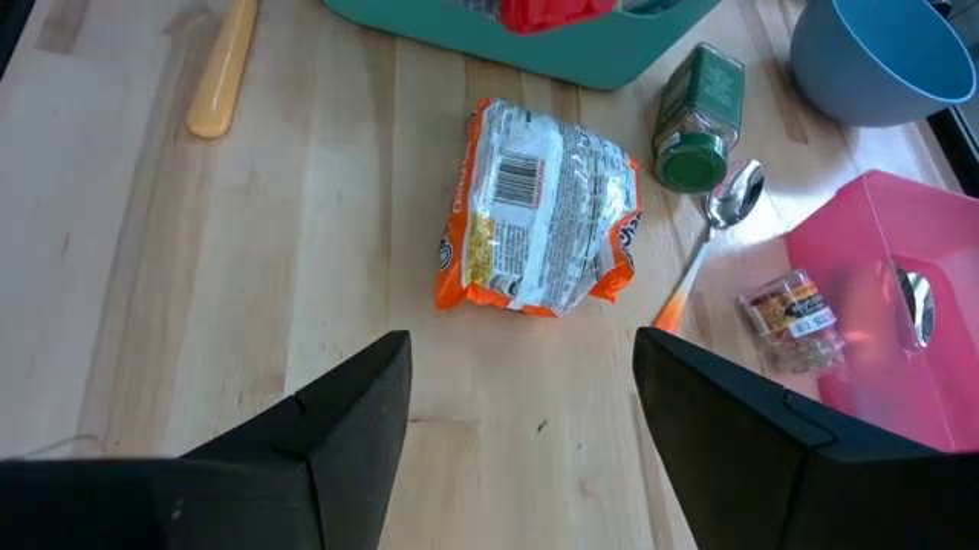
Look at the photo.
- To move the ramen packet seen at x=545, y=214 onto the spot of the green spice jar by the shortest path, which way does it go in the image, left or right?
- right
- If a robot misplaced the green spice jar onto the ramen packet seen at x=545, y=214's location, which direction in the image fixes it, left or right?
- right
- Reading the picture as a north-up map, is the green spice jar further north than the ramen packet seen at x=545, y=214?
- yes
